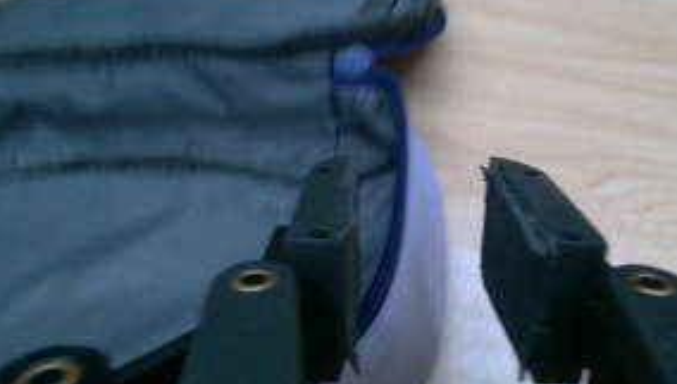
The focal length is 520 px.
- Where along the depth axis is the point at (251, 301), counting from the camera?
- 67 mm
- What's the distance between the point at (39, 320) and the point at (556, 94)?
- 197 mm
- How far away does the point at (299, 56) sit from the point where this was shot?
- 199 mm
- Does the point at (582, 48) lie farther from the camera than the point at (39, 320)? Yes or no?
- Yes
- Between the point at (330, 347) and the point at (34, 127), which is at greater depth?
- The point at (34, 127)
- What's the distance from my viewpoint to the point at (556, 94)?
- 199 mm
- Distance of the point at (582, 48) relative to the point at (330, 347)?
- 191 mm
